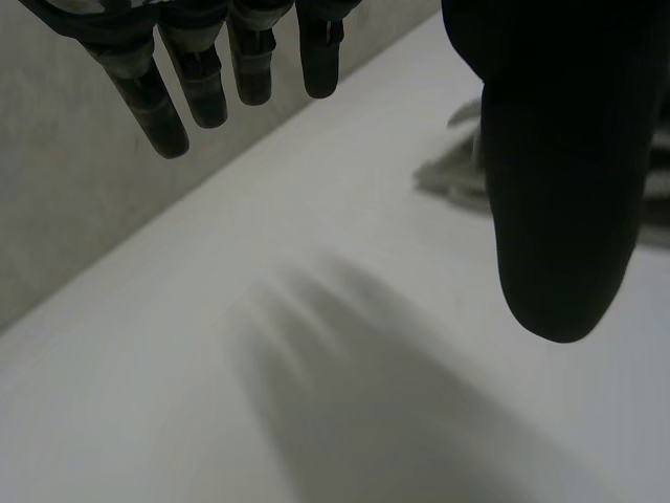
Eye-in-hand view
Q1. between the towel @ (450, 173) and pixel (499, 311) which is further from camera
A1. the towel @ (450, 173)

Q2. between pixel (20, 64) and pixel (26, 475) which is further from camera
A2. pixel (20, 64)

Q3. between pixel (111, 411) and pixel (150, 234) which is further from camera
A3. pixel (150, 234)

Q4. between pixel (461, 422) and pixel (19, 89) which is further from camera
A4. pixel (19, 89)

Q5. In the actual world, the towel @ (450, 173) is how far from pixel (19, 89)? Roughly is fine.
A5. around 0.53 m

Q6. How far does pixel (499, 311) sit from pixel (26, 475)? Roughly is fine.
A6. around 0.32 m

